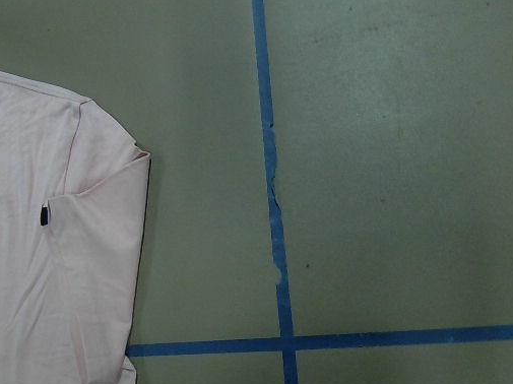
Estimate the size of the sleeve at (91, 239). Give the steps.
Physical size ≈ 22.5 cm
Edges: (77, 363), (107, 114)
Size in pixels = √((107 − 77)² + (363 − 114)²) = 251 px
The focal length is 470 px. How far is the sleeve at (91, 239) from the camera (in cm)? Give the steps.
Distance = focal length × physical size / size in pixels = 470 × 22.5 / 251 = 42.1 cm
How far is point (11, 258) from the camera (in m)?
0.45
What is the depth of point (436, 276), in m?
0.34
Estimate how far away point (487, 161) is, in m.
0.34
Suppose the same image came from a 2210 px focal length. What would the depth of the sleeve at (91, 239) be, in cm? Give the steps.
Distance = focal length × physical size / size in pixels = 2210 × 22.5 / 251 = 198.1 cm
